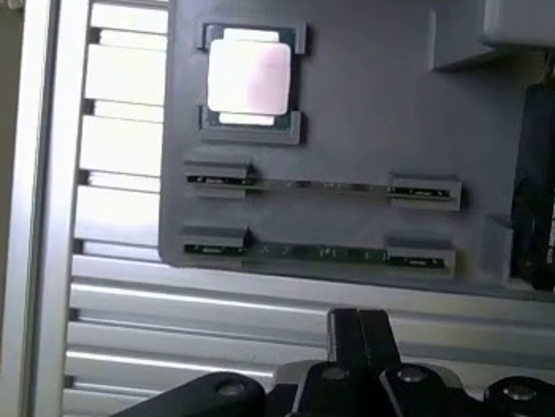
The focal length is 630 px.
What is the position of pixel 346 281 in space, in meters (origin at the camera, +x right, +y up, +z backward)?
(0.039, -0.041, -0.358)

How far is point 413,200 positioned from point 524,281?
0.221ft

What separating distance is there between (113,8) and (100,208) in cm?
11.3

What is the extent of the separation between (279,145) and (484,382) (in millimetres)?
182

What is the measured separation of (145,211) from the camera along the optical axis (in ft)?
1.180

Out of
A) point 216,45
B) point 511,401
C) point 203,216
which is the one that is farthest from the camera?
point 203,216

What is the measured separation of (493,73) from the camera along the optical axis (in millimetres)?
329

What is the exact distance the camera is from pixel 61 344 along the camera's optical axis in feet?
1.230

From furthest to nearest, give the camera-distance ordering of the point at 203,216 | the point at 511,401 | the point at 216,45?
the point at 203,216
the point at 216,45
the point at 511,401

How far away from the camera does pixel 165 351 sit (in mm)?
372

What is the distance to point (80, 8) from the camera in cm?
34.5

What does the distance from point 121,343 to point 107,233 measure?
0.065 m

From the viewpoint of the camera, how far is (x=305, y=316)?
363mm

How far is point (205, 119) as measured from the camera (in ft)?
1.088

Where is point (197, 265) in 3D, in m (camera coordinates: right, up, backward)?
(-0.045, -0.032, -0.360)

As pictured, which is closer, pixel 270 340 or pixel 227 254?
pixel 227 254

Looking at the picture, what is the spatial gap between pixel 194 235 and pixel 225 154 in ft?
0.156

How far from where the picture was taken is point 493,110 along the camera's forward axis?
0.332 metres

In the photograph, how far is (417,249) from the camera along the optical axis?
0.326 metres

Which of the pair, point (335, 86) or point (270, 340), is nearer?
point (335, 86)

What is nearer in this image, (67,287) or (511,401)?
(511,401)

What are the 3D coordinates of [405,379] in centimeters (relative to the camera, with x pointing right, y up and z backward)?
(2.2, -2.9, -10.9)

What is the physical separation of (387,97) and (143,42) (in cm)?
14.0
